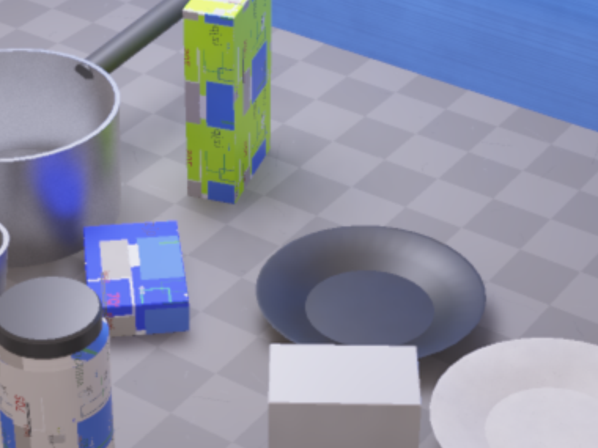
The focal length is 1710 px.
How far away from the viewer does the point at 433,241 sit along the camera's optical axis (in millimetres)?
1271

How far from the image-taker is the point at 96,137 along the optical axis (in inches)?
49.22

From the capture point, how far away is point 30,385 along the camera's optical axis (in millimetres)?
990

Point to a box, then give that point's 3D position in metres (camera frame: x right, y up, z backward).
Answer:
[227,80], at (-0.054, 0.108, -1.283)

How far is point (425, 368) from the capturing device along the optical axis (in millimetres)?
1179

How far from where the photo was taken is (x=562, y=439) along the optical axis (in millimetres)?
1116

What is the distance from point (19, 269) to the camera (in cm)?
126.8

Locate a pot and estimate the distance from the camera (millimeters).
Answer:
(35, 121), 1386 millimeters

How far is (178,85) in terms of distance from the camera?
1500mm
